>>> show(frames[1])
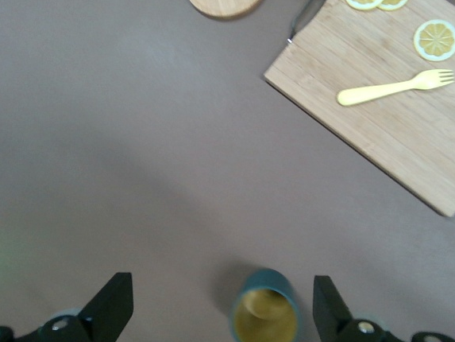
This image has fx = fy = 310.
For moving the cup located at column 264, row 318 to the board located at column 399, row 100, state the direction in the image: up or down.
up
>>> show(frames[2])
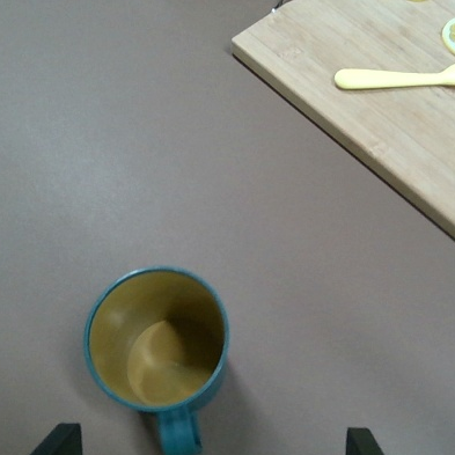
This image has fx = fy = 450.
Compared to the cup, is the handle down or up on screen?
down
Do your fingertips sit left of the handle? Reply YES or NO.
NO.
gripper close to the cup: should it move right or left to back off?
right
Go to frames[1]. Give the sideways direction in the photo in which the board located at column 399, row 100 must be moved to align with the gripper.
left
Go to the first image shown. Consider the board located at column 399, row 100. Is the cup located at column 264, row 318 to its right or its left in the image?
left
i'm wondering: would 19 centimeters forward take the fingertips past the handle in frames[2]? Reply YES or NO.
YES.
